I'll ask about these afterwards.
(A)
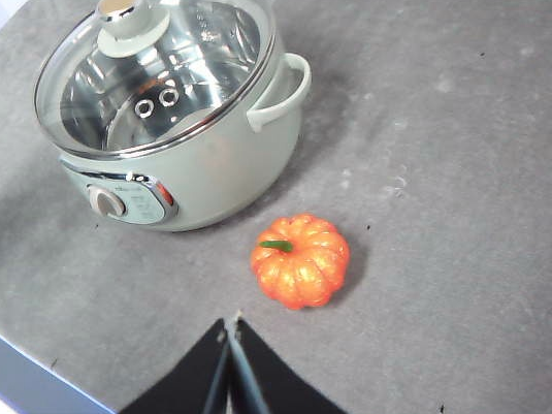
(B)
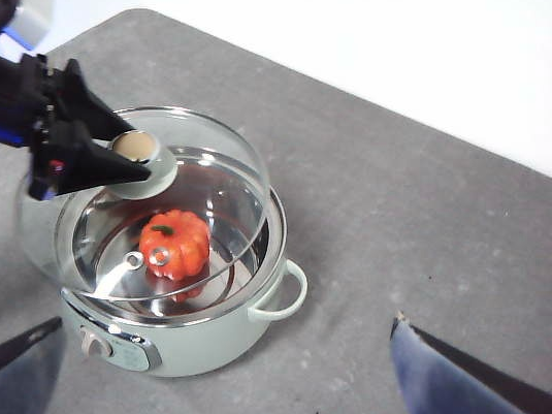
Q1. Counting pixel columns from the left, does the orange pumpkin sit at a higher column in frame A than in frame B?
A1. yes

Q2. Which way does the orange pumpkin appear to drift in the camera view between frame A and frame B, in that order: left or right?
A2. left

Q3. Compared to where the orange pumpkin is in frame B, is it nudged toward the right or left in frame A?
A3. right

